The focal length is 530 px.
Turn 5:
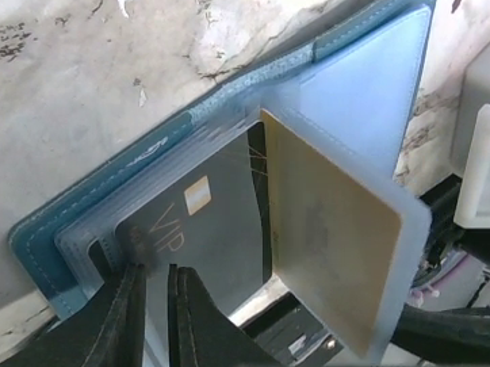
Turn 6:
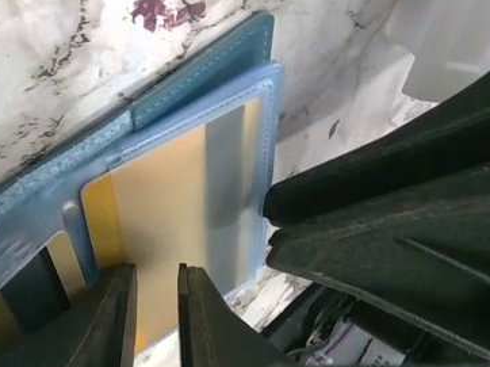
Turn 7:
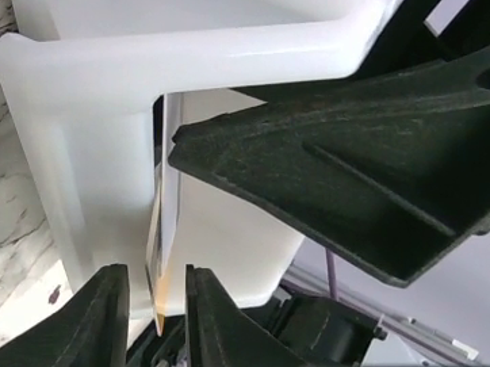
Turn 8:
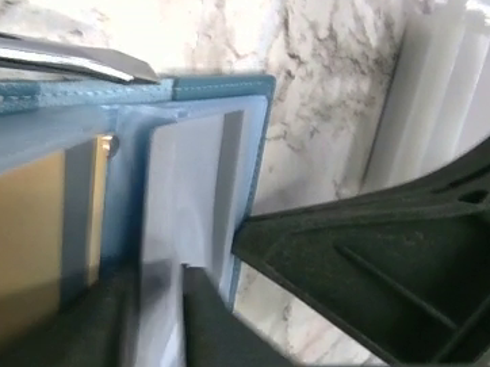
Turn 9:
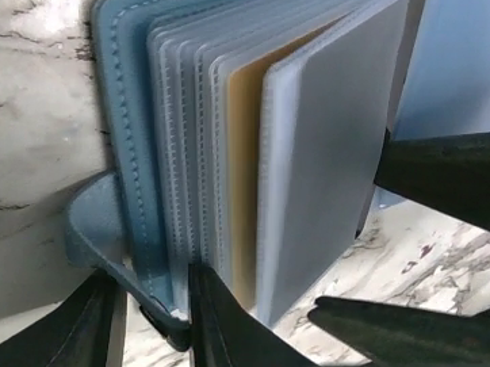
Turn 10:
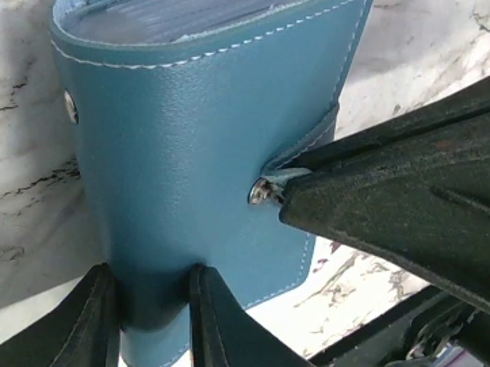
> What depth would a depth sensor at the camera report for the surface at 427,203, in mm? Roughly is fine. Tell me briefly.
Close to 129 millimeters.
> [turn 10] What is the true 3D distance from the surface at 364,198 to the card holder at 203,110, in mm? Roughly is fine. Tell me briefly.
50 millimeters or so.
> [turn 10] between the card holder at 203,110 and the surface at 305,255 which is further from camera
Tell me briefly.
the surface at 305,255
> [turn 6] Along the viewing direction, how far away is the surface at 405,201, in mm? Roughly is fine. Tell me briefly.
It's 147 millimeters away.
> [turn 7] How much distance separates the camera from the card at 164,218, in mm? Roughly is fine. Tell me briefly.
About 161 millimeters from the camera.
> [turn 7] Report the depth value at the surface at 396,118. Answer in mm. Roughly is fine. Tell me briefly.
Maybe 141 millimeters.
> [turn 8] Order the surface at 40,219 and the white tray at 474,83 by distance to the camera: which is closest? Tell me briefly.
The surface at 40,219, it seems.
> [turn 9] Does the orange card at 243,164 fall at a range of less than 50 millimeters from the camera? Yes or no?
No
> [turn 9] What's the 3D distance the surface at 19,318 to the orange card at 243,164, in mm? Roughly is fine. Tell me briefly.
It's about 75 millimeters.
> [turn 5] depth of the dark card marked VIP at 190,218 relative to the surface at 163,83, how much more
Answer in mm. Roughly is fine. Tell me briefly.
Something like 20 millimeters.
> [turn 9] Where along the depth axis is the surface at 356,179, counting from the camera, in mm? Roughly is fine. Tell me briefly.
160 millimeters from the camera.
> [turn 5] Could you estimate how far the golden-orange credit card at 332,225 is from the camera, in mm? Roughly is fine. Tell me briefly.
Approximately 152 millimeters.
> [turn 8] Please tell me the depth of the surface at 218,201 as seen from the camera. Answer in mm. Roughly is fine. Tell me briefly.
It's roughly 173 millimeters from the lens.
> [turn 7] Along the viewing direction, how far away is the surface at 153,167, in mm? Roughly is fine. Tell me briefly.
137 millimeters.
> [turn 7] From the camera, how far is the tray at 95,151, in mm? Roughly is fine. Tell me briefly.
123 millimeters from the camera.
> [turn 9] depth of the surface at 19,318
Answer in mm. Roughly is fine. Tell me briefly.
Roughly 135 millimeters.
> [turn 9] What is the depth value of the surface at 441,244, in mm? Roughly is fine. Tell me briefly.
Looks like 281 millimeters.
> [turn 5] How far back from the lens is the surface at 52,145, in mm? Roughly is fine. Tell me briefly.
That's 118 millimeters.
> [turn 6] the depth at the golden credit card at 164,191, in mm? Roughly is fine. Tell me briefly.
Looks like 138 millimeters.
